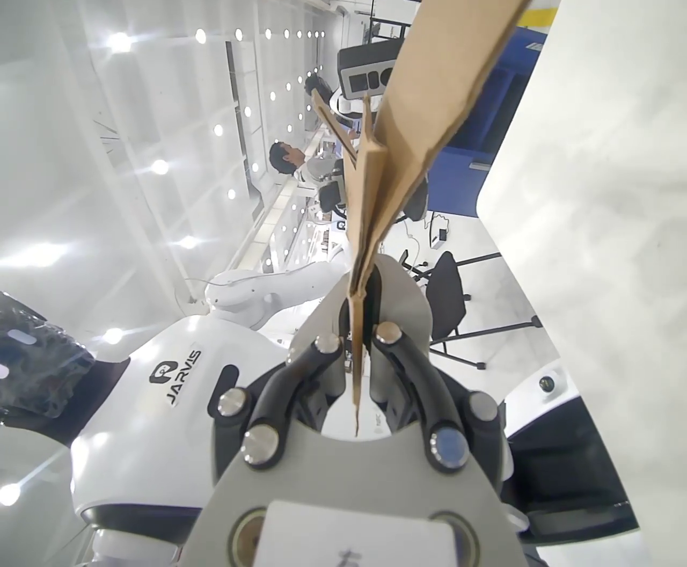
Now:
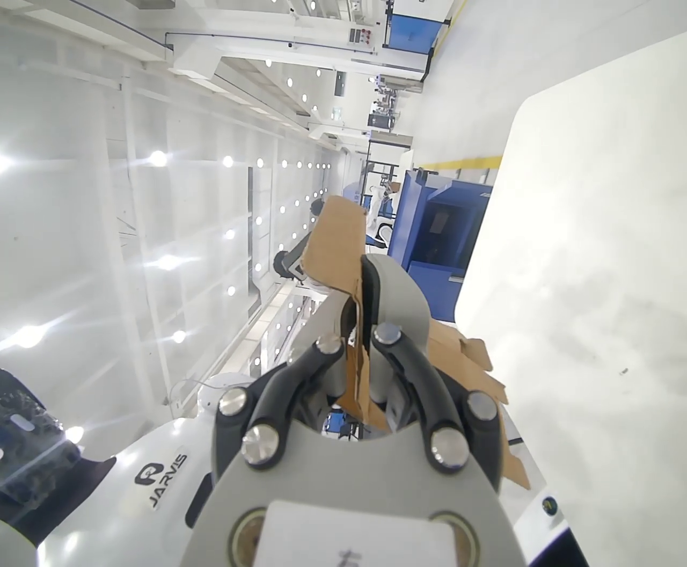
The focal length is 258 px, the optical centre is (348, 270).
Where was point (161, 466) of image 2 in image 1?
[175, 363]
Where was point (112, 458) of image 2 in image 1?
[128, 359]
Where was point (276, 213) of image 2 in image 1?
[266, 101]
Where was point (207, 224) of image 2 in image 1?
[192, 119]
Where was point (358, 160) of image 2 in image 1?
[359, 23]
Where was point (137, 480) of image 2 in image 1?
[152, 379]
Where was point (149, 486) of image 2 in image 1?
[165, 384]
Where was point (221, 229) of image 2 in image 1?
[208, 124]
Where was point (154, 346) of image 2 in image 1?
[167, 251]
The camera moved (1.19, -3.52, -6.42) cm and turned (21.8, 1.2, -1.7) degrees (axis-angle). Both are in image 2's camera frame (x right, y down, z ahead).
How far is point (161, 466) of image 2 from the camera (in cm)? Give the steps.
Match in image 1: (175, 363)
Lens distortion: too large to triangulate
Estimated depth ≈ 31.8 cm
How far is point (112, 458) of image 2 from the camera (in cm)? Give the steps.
Match in image 1: (128, 359)
Lens distortion: too large to triangulate
Estimated depth ≈ 34.4 cm
